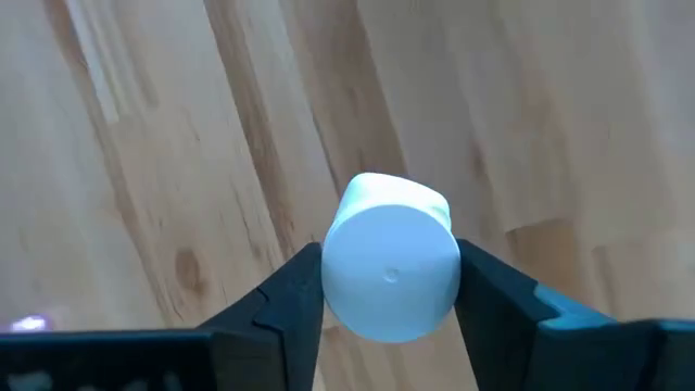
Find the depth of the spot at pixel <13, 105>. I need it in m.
0.232 m.
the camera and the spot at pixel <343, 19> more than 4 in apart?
Yep.
